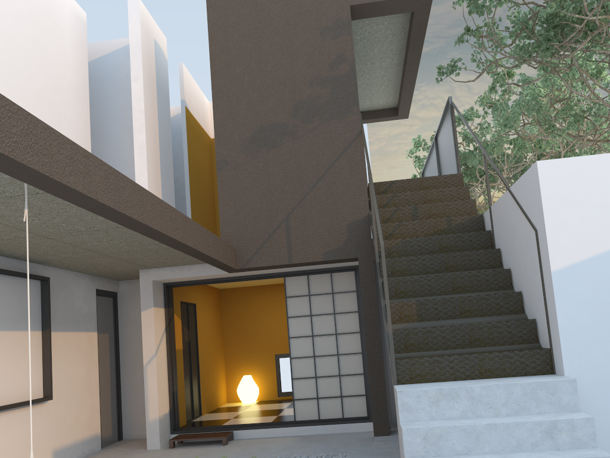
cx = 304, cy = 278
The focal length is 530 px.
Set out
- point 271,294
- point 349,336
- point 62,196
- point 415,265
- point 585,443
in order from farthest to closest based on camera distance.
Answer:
point 271,294 > point 349,336 > point 415,265 > point 585,443 > point 62,196

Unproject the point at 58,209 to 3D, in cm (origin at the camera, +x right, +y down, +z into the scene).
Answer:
(-168, -47, 357)

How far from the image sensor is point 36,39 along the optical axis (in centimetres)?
593

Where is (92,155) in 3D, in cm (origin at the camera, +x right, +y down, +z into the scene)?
(-118, -69, 293)

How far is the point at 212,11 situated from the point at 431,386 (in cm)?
532

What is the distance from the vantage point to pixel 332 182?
6080mm

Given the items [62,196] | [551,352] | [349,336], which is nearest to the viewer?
[62,196]

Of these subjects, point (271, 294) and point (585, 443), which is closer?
point (585, 443)

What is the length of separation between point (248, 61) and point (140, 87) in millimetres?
1527

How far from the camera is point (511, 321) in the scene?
4.05 metres

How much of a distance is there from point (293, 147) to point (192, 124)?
3.38m

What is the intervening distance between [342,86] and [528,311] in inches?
136

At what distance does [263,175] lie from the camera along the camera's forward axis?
20.3 ft

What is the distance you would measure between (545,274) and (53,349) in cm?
494

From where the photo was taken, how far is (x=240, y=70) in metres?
6.35

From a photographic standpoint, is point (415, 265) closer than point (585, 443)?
No

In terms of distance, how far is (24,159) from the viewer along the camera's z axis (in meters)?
2.31

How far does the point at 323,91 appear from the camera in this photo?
6.20 m

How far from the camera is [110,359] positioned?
23.3 feet

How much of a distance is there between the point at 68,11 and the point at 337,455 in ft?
20.7

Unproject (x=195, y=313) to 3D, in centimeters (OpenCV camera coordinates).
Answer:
(-169, 53, 814)

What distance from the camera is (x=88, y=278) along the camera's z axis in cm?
660

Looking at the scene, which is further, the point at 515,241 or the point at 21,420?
the point at 21,420
